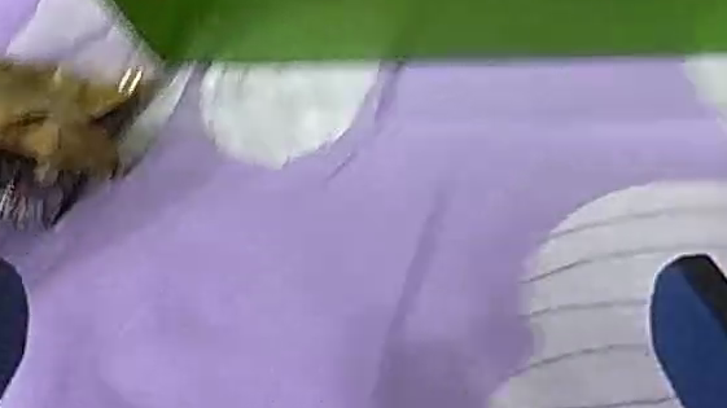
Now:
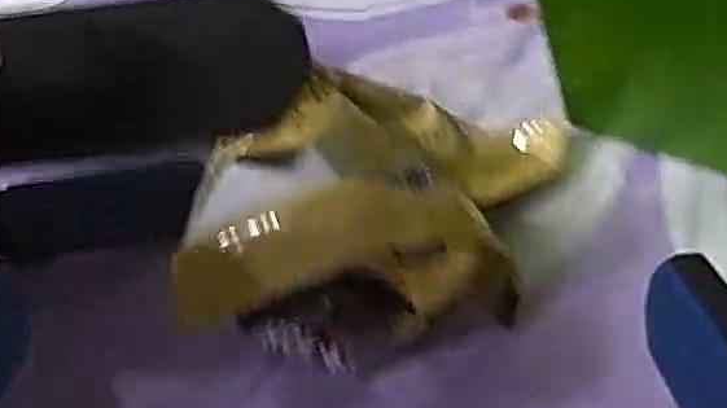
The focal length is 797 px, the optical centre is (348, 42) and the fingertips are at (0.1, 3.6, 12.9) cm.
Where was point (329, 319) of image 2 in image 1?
[14, 186]
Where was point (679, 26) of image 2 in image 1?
out of view
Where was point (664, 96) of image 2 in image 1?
[214, 28]
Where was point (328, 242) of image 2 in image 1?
out of view
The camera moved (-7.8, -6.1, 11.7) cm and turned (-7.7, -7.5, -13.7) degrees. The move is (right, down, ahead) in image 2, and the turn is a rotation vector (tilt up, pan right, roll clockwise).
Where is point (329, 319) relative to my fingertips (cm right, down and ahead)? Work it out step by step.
Same point in image 1: (14, 186)
Lens distortion: significant, but it mostly cancels in the depth
Corrected for the turn = (14, 186) rotated by (7.7, 7.5, 13.7) degrees = (122, 8)
Shift in y = 8 - 319 = -311 px
Pixels from centre = 8 - 42 = -34 px
Depth = (focal length * move down - pixels from centre * move ahead) / shift = (797 * (-6.1) - (-34) * 11.7) / (-311) = (-4861.7 - (-397.8)) / (-311) = -4463.9 / (-311) = 14.4 cm
Right of the camera: about -0.4 cm
Down from the camera: about 5.2 cm
Offset = (right, down, depth) - fingertips = (-0.4, 5.2, 14.4) - (0.1, 3.6, 12.9) = (-0.5, 1.6, 1.5) cm
Between the fingers? no
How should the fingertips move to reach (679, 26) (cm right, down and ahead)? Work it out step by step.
Same point in image 1: out of view, so can't triangulate
Estimated depth: about 13.2 cm
Right of the camera: about 5.8 cm
Down from the camera: about -0.3 cm
Offset = (right, down, depth) - fingertips = (5.8, -0.3, 13.2) - (0.1, 3.6, 12.9) = (5.7, -3.9, 0.3) cm
Between the fingers? no
